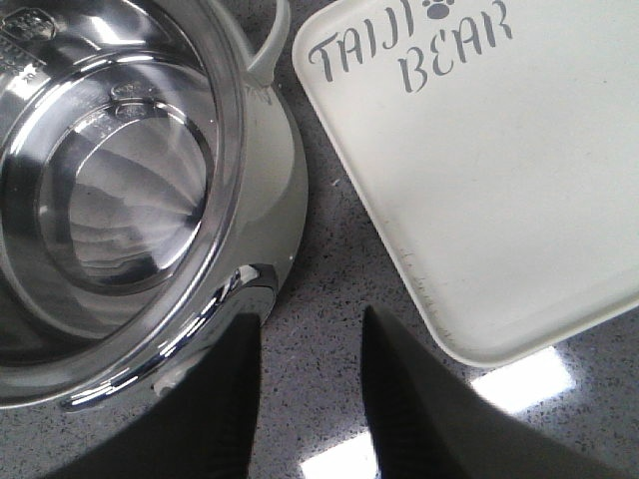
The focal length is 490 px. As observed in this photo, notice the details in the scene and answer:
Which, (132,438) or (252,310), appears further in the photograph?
(252,310)

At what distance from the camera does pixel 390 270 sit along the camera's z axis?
1.068 ft

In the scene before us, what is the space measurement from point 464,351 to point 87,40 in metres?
0.31

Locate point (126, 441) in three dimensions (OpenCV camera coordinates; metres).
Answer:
(-0.024, 0.030, 0.067)

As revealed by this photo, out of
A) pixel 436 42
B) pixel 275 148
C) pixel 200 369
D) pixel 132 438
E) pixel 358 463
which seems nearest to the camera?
pixel 132 438

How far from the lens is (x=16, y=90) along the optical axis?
0.33m

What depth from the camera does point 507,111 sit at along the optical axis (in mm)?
325

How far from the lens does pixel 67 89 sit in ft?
1.13

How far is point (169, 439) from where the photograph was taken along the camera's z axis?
0.07 meters

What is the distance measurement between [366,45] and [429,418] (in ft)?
1.06

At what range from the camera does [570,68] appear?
32.0 cm

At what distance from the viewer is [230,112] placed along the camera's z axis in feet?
0.74

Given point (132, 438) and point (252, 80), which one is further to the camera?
point (252, 80)

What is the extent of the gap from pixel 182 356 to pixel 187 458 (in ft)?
0.60

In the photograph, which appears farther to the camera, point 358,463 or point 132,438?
point 358,463

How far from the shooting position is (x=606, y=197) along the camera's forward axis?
0.30 metres

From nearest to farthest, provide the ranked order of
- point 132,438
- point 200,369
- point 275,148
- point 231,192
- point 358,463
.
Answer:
point 132,438 < point 200,369 < point 231,192 < point 275,148 < point 358,463

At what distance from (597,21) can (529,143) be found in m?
0.09

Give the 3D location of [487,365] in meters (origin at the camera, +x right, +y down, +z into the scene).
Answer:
(0.106, 0.087, 0.293)

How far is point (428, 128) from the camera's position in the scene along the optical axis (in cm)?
33.5

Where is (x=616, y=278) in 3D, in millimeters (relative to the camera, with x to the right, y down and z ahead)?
(179, 35, 289)

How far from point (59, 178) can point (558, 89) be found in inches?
13.50

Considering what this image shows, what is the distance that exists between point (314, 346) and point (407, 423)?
10.10 inches
